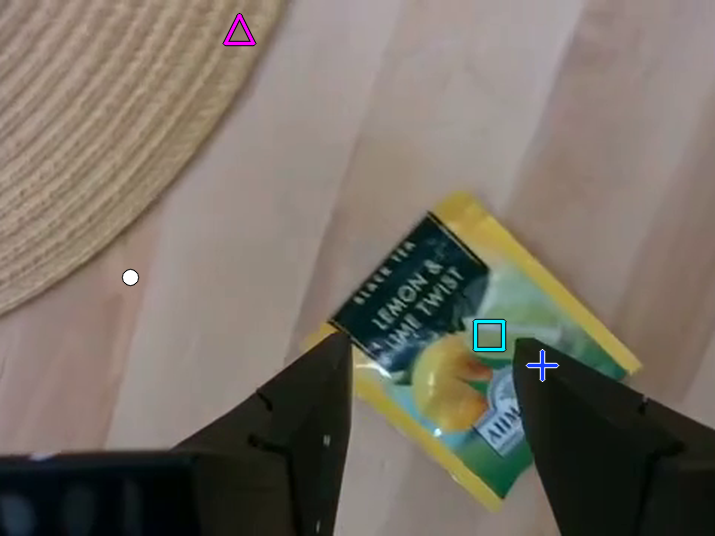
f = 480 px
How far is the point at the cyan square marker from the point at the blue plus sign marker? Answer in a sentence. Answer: The Euclidean distance from the point at the cyan square marker to the point at the blue plus sign marker measures 54 millimetres.
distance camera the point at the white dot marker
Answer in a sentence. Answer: The estimated depth of the point at the white dot marker from the camera is 141 millimetres.
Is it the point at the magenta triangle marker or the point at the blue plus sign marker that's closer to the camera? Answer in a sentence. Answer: Checking the point at the magenta triangle marker against the point at the blue plus sign marker, the one with less depth is the point at the blue plus sign marker.
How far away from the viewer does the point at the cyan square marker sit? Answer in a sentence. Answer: The point at the cyan square marker appears at a camera distance of 141 millimetres.
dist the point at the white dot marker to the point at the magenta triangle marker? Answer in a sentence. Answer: The direct distance between the point at the white dot marker and the point at the magenta triangle marker works out to 74 millimetres.
